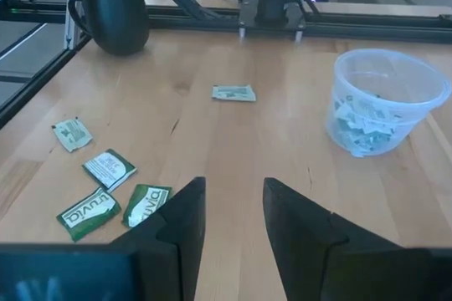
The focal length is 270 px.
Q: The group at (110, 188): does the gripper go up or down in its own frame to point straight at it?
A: down
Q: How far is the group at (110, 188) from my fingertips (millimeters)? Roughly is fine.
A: 212 mm
